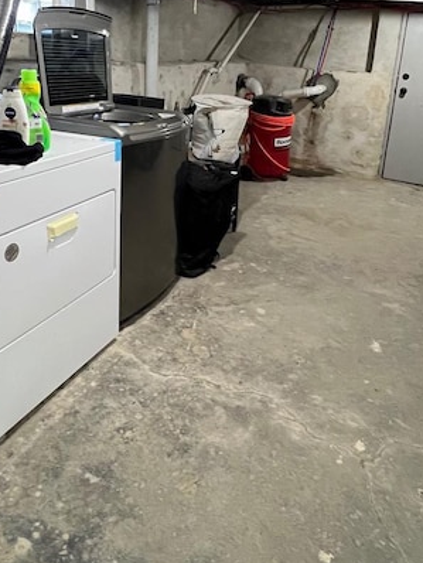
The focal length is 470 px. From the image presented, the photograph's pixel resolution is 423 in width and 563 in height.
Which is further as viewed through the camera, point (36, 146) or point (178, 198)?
point (178, 198)

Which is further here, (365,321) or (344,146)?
(344,146)

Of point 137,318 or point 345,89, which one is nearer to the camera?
point 137,318

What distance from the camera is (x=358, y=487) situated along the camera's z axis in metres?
1.77

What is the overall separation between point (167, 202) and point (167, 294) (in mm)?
555

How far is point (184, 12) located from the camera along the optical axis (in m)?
4.01

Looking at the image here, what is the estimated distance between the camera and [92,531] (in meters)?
1.55

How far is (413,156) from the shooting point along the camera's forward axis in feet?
15.7

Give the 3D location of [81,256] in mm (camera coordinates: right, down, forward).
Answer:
(-517, -119, 1870)

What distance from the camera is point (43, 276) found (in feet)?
5.56

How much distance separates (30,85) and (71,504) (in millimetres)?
1370

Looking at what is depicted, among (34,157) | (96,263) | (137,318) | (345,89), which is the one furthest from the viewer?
(345,89)

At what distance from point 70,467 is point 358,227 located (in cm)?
286

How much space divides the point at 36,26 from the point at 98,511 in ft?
6.13

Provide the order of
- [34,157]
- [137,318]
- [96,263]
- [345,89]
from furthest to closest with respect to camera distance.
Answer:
[345,89]
[137,318]
[96,263]
[34,157]

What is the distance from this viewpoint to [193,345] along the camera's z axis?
7.65 ft

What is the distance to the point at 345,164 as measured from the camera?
16.7ft

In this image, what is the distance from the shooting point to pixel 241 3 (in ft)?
14.9

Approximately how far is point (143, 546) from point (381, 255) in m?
2.48

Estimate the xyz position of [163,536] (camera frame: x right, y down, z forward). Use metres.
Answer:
(-0.15, 0.68, 1.56)

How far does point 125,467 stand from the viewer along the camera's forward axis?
174 centimetres

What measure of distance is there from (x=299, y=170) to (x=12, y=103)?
4.04m

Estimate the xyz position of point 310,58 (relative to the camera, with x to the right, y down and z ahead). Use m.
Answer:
(1.08, -2.43, 4.78)
